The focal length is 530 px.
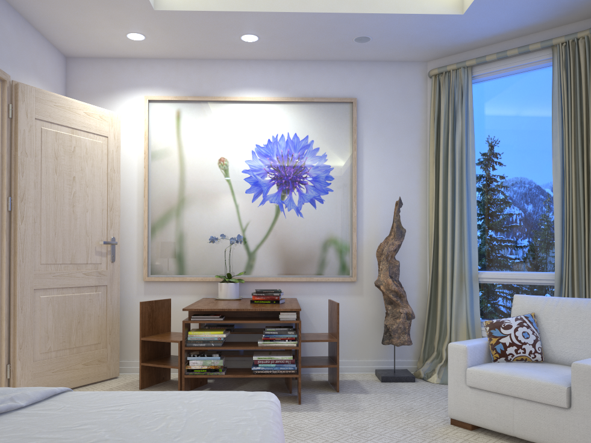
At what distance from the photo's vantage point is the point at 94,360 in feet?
12.4

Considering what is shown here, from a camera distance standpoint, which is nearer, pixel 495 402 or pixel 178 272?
pixel 495 402

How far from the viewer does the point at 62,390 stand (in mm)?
1563

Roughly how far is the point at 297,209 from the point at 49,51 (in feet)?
7.13

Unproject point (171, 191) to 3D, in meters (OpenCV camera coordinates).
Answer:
(-0.98, -0.23, 4.24)

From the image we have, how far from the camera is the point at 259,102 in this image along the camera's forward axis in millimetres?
4309

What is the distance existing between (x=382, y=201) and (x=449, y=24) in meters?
1.35

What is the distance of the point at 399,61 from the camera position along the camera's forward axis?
14.3ft

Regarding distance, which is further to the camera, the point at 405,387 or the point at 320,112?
the point at 320,112

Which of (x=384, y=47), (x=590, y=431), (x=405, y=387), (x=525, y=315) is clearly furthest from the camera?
(x=384, y=47)

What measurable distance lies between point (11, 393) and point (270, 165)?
9.98 ft

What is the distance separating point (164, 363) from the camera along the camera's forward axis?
3637 millimetres

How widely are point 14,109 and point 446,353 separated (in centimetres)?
342

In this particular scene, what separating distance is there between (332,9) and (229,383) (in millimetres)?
2667

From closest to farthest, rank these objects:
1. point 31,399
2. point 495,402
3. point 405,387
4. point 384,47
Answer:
point 31,399 → point 495,402 → point 405,387 → point 384,47

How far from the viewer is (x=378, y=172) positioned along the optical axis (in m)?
4.31

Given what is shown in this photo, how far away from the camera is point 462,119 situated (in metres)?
4.07

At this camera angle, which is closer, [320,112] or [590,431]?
[590,431]

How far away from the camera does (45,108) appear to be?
3.55 meters

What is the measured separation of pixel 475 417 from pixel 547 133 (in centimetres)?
212

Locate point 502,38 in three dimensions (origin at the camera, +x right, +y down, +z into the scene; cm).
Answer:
(149, -131, 393)

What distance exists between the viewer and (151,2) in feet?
11.2

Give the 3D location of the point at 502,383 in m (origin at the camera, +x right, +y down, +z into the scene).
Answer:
(1.03, 0.81, 2.62)
